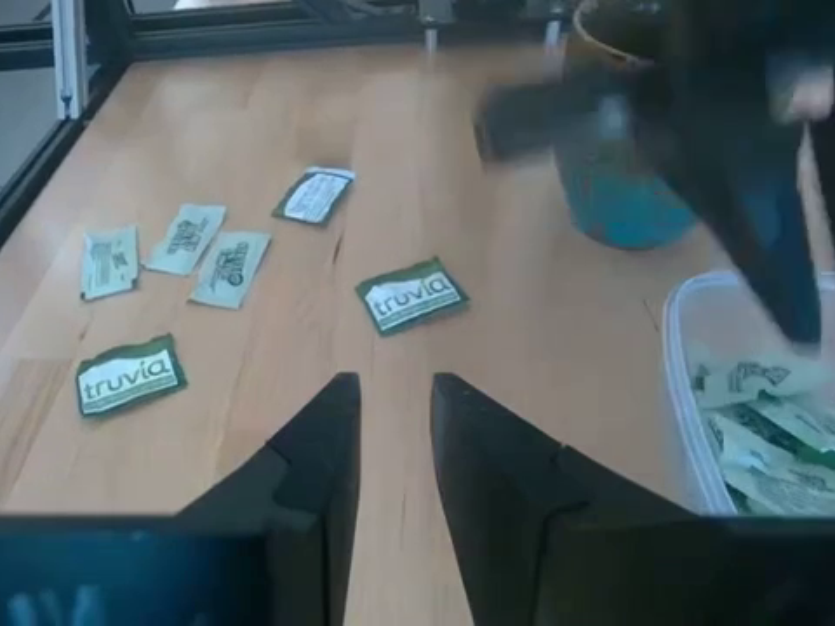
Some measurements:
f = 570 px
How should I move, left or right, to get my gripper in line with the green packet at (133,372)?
left
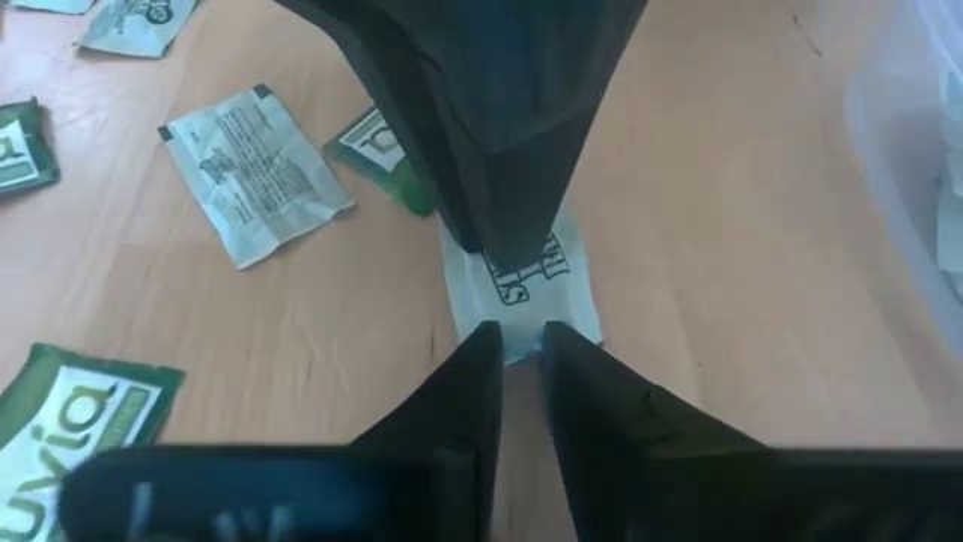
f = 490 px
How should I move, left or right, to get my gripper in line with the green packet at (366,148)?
left
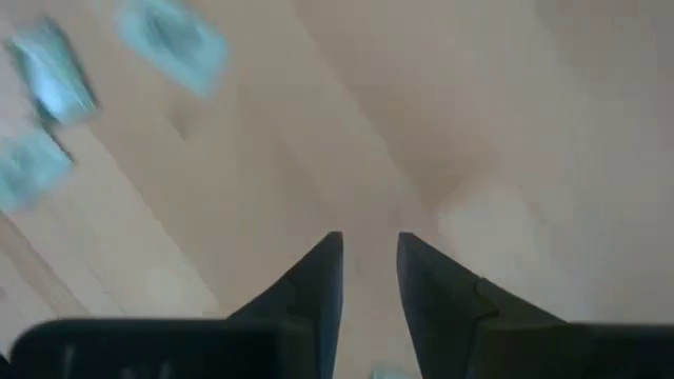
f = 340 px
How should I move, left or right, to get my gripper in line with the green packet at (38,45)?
left
